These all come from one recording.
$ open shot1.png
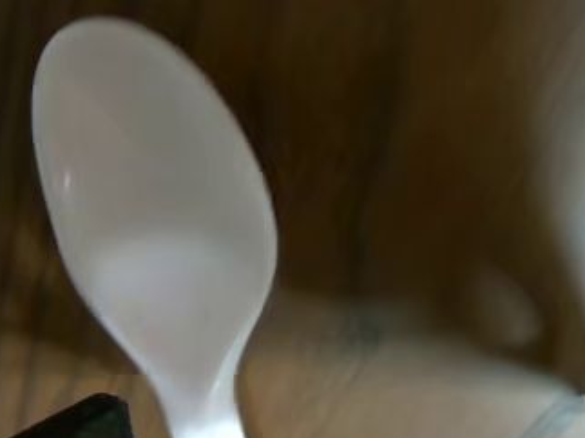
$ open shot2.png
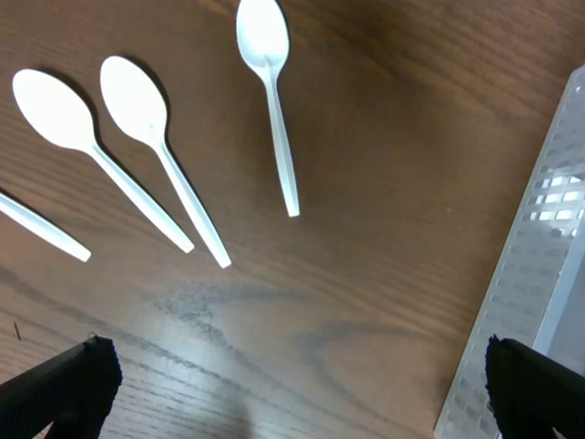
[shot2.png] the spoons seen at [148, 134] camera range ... 29 cm
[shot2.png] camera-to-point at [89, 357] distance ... 8 cm
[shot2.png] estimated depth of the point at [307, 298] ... 30 cm
